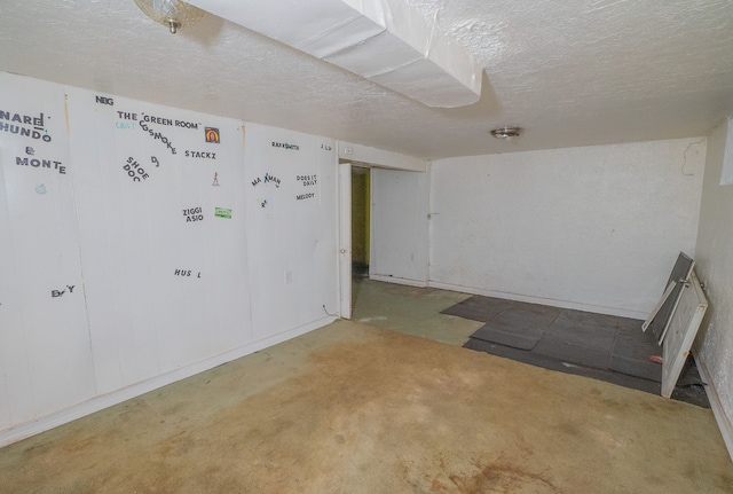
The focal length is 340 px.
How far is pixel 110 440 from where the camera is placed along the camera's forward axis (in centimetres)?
197

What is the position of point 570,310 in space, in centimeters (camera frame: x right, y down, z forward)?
(264, 81, 438)

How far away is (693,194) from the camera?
3.63 m

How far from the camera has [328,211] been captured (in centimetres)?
381

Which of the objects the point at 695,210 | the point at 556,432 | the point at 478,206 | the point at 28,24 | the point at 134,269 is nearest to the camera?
the point at 28,24

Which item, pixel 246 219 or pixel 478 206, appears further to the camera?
pixel 478 206

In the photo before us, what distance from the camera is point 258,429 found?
206 cm

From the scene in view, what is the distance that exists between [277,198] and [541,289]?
369cm

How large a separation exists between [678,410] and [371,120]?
9.93ft

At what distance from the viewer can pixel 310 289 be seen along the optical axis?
12.1ft

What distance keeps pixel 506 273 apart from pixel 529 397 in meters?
2.79

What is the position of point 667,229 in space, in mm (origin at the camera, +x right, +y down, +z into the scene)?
(3349, -191, 3777)

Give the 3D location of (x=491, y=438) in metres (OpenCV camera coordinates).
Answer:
(0.73, 1.11, 1.97)

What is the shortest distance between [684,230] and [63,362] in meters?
5.67

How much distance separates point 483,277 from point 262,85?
421cm

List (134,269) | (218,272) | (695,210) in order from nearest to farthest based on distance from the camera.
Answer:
(134,269) < (218,272) < (695,210)

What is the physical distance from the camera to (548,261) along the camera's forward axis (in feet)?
15.0

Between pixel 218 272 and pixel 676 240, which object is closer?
pixel 218 272

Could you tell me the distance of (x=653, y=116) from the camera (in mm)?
2725

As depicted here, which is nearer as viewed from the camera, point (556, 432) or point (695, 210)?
point (556, 432)

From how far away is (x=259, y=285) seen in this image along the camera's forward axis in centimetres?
318

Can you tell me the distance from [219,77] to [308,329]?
101 inches

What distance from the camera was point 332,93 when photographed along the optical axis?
85.7 inches
